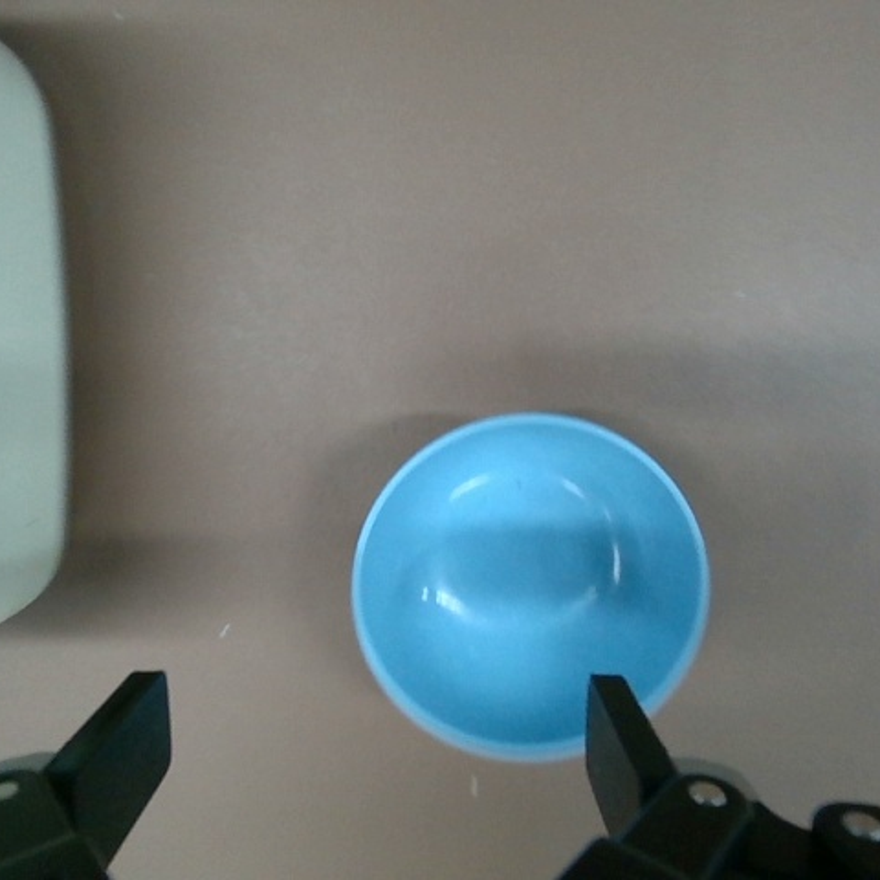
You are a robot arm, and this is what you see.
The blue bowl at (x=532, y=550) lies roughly 0.157 m from the fingertips.
